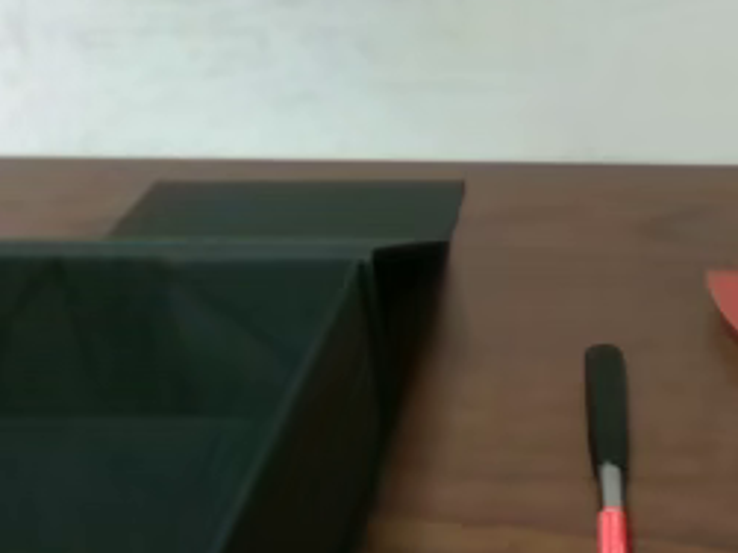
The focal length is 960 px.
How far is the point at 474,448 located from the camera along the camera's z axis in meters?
0.372

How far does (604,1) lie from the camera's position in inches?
21.35

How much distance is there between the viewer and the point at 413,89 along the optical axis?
0.600 metres

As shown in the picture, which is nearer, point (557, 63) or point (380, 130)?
point (557, 63)

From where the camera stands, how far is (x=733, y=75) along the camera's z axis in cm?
54.3

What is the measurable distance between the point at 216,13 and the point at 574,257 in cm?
27.5

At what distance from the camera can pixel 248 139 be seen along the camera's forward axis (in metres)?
0.649

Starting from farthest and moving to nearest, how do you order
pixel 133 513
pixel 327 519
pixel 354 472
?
pixel 133 513, pixel 354 472, pixel 327 519

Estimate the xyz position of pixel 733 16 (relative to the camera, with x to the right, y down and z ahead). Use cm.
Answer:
(21.1, -15.1, 52.6)

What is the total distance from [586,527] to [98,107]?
18.29 inches

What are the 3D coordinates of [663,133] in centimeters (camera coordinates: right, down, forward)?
(18.3, -8.9, 57.2)

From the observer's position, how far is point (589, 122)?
0.581 metres

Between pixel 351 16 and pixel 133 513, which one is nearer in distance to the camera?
pixel 133 513

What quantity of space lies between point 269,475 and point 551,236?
296mm

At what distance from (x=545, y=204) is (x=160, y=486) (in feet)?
0.907

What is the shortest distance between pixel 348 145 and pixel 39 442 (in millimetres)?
292

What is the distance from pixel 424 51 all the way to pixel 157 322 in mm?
279

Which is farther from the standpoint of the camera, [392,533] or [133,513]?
[133,513]

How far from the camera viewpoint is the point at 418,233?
52.5cm

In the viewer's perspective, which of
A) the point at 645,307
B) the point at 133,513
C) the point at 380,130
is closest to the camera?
the point at 133,513

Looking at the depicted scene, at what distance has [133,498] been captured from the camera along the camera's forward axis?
1.227ft

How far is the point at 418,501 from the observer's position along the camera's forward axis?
0.350 meters

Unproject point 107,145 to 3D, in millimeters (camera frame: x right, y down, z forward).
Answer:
(-168, -87, 678)
